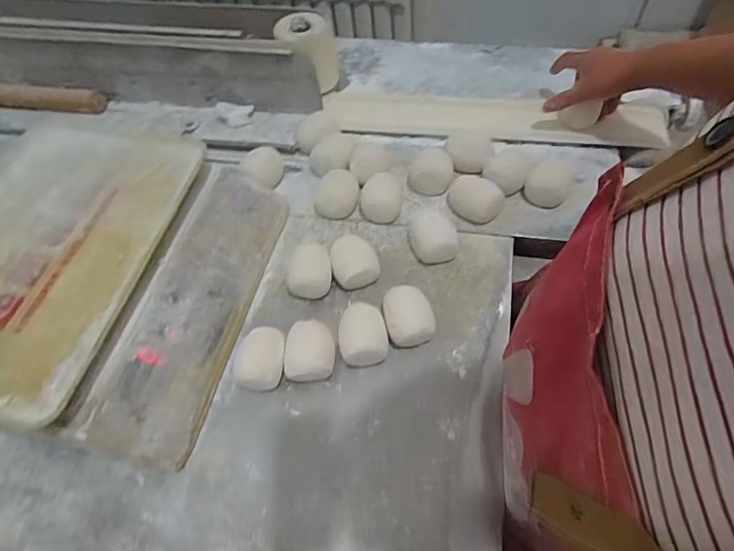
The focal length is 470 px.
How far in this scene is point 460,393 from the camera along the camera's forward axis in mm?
477

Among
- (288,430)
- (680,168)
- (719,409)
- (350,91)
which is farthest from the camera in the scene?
(350,91)

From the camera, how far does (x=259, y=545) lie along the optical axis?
42.3 cm

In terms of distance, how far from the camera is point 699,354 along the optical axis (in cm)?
23.4

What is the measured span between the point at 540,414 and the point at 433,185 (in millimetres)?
350

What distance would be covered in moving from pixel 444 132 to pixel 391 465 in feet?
1.486

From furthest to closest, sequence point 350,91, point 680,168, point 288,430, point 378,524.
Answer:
1. point 350,91
2. point 288,430
3. point 378,524
4. point 680,168

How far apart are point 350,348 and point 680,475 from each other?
0.977ft

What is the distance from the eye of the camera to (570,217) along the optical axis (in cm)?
57.4

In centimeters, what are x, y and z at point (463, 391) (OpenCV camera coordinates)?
(10.0, 12.0, 47.8)

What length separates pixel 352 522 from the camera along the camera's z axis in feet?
1.403

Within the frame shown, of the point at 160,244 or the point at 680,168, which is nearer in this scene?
the point at 680,168

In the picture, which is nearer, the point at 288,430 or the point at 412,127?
the point at 288,430

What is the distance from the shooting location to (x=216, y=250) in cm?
53.9

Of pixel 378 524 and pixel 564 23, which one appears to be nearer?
pixel 378 524

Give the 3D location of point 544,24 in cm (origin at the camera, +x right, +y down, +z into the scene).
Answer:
(55.3, -77.9, 142.5)

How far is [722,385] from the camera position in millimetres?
221

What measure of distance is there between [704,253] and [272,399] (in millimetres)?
396

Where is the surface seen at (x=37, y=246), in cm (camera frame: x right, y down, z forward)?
(-33.2, -2.9, 50.0)

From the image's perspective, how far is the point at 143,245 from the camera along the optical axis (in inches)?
19.58

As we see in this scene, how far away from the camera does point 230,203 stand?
0.568 meters

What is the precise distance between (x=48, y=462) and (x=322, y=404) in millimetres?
271

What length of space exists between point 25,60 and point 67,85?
0.187 feet
